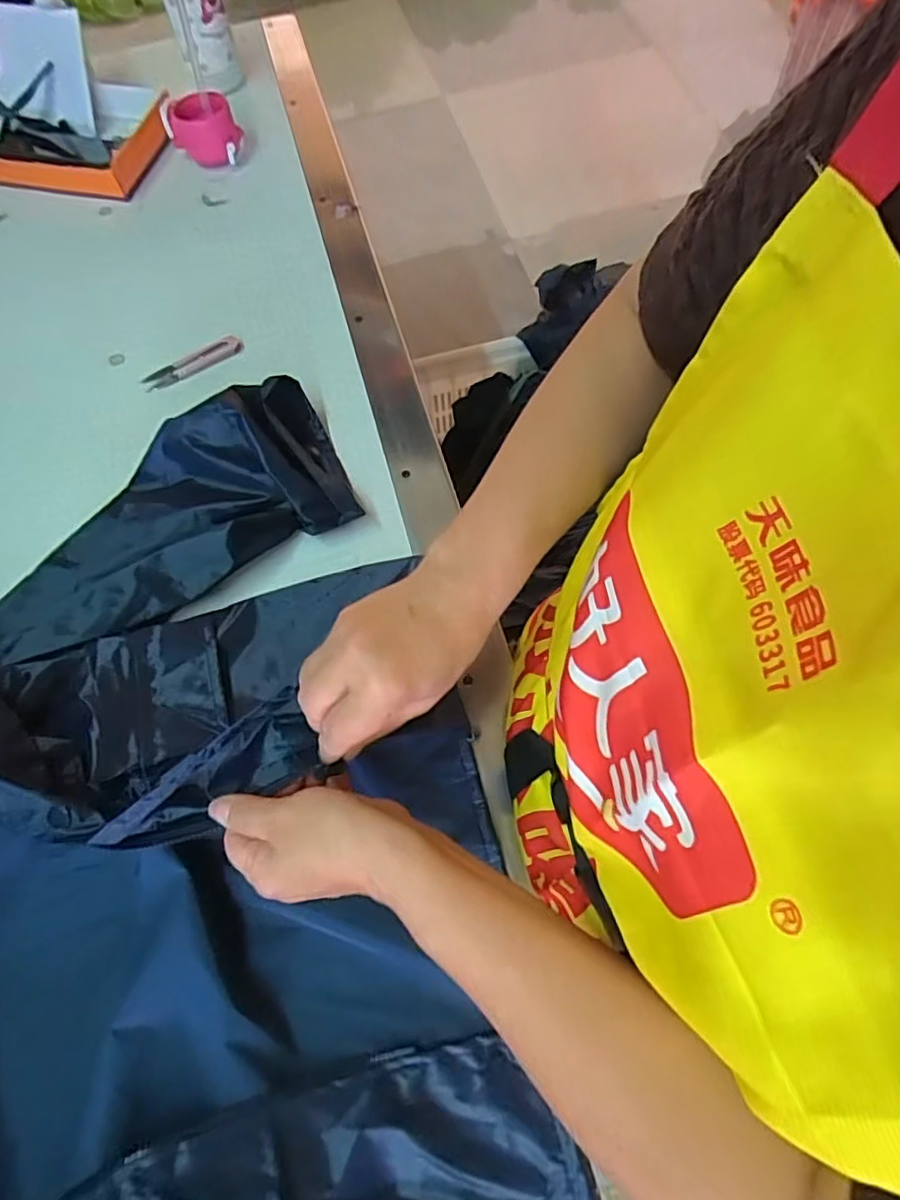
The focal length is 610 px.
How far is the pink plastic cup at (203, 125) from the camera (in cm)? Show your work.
Edge pixels: (167, 129), (242, 130)
True span ≈ 8.8 cm
Span in the image = √((242 − 167)² + (130 − 129)²) = 75 px
Depth = focal length × true span ÷ span in the image = 610 × 8.8 ÷ 75 = 71.6 cm
